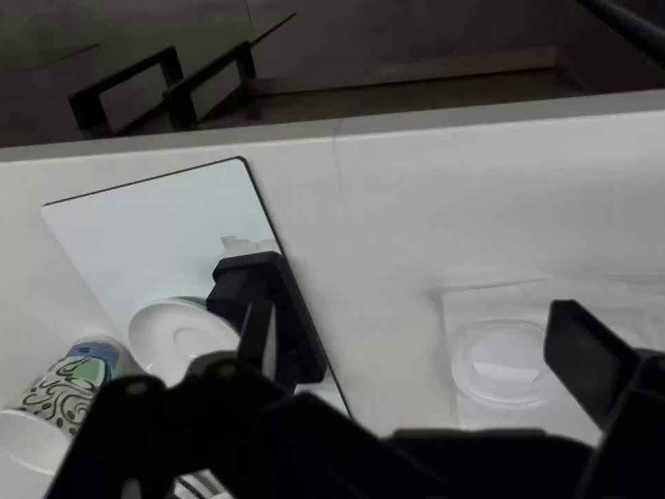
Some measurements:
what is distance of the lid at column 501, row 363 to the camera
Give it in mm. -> 429 mm
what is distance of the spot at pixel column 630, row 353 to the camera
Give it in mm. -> 129 mm
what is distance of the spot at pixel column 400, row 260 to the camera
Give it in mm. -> 396 mm
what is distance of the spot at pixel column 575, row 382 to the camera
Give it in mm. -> 144 mm
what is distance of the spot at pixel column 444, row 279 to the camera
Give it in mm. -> 398 mm
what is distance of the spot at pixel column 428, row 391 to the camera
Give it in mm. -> 470 mm
